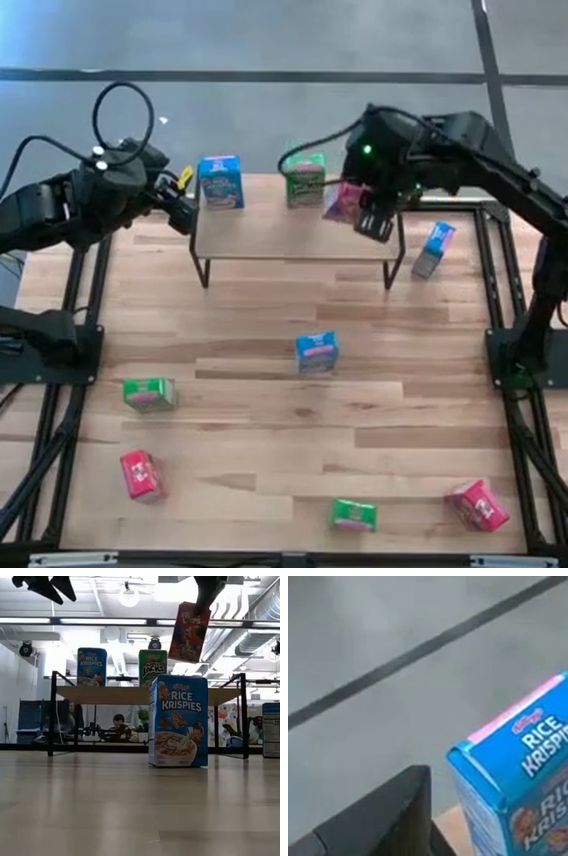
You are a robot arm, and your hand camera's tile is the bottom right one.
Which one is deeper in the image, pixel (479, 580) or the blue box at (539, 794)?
pixel (479, 580)
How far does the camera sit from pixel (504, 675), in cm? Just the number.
188.2
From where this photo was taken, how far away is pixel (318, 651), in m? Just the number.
2.231
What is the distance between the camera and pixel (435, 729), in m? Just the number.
1.785
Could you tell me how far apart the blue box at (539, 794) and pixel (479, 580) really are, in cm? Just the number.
218.9
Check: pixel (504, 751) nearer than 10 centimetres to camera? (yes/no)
No
